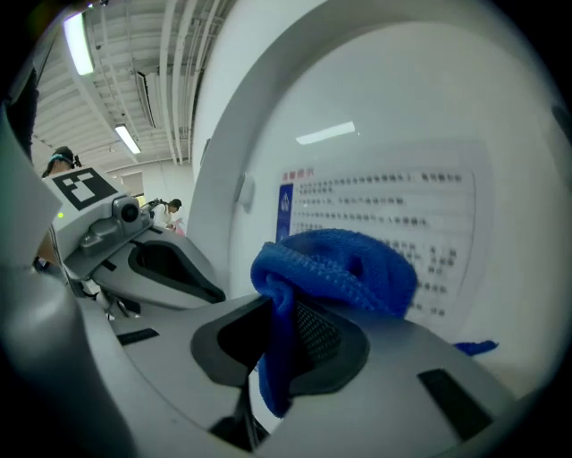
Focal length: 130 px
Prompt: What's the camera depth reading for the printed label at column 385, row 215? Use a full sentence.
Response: The printed label at column 385, row 215 lies at roughly 6.4 cm from the camera.

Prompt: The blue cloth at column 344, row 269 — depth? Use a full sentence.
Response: Along the camera's viewing axis, the blue cloth at column 344, row 269 is 8.2 cm out.

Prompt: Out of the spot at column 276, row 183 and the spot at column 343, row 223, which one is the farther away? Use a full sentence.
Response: Of the pair the spot at column 276, row 183 and the spot at column 343, row 223, the one farther out is the spot at column 276, row 183.

